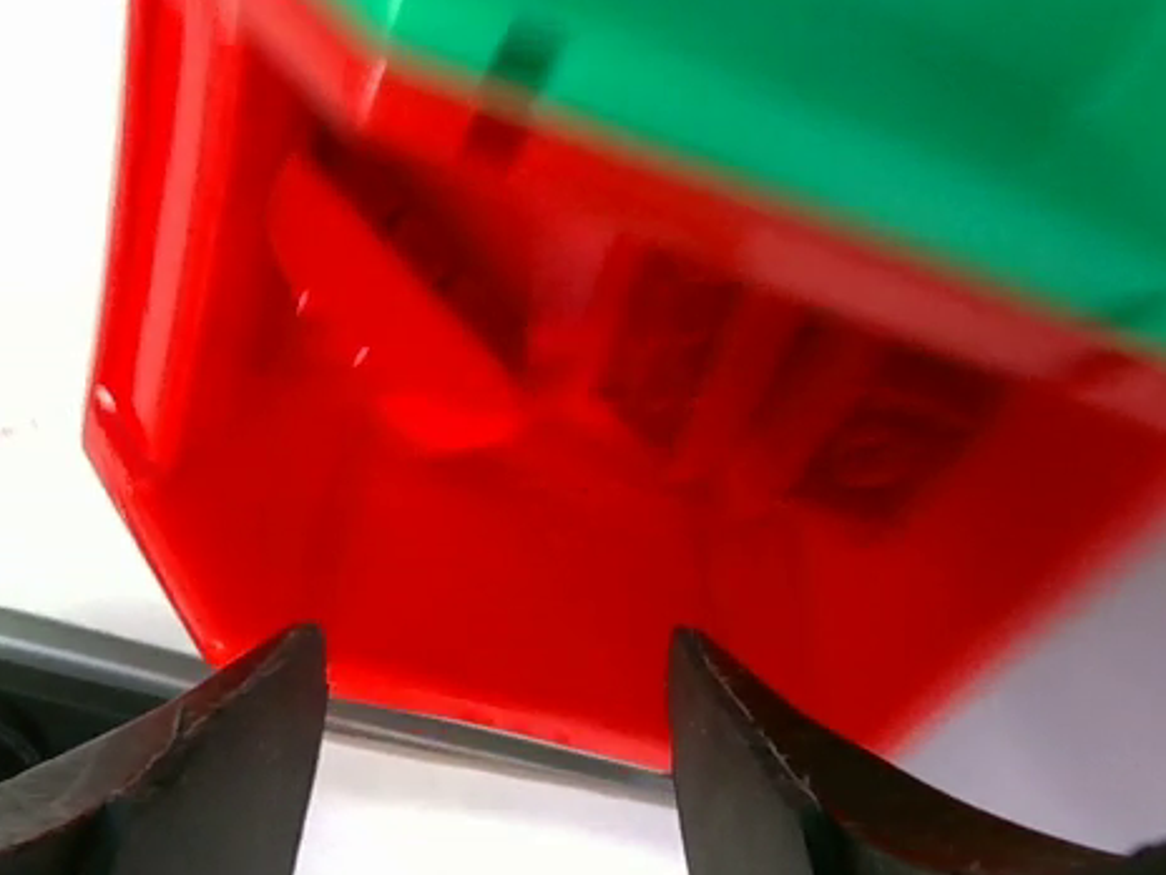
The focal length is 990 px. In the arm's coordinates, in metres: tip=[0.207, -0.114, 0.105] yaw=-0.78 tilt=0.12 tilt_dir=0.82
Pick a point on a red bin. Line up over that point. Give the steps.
Red bin: at (498, 396)
Going straight down, the gripper lands at: (505, 390)
Offset right in the image ≈ -0.001 m
Offset up in the image ≈ -0.002 m
Image right, in the arm's axes = (cos(yaw), sin(yaw)) = (cos(-0.78), sin(-0.78)) = (0.711, -0.703)
Image up, in the arm's axes = (-sin(yaw), cos(yaw)) = (0.703, 0.711)
Move = offset right · image right + offset up · image up = -0.001 · (0.711, -0.703) + (-0.002) · (0.703, 0.711) = (-0.002, -0.001) m
Goal = tip + move = (0.207, -0.114) + (-0.002, -0.001) = (0.205, -0.115) m
Distance to move = √((-0.002)² + (-0.001)²) = 0.002 m
Lined up to begin with (within 0.02 m)? 0.002 < 0.02, so yes
